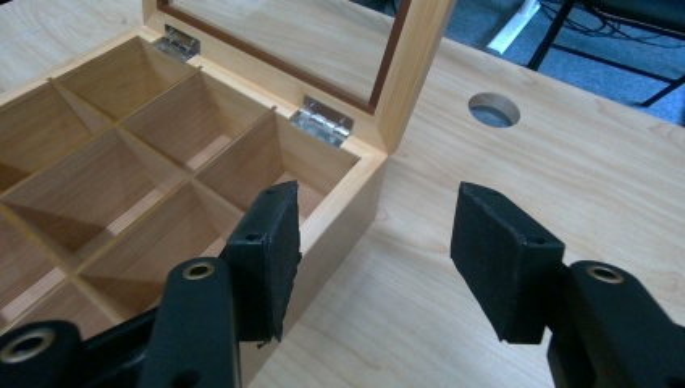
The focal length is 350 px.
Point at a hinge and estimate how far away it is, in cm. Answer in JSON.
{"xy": [317, 118], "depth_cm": 22.1}
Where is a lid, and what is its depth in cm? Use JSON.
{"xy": [322, 50], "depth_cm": 38.6}
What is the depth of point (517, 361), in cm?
21.3
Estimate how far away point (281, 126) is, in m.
0.232
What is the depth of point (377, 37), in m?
0.403
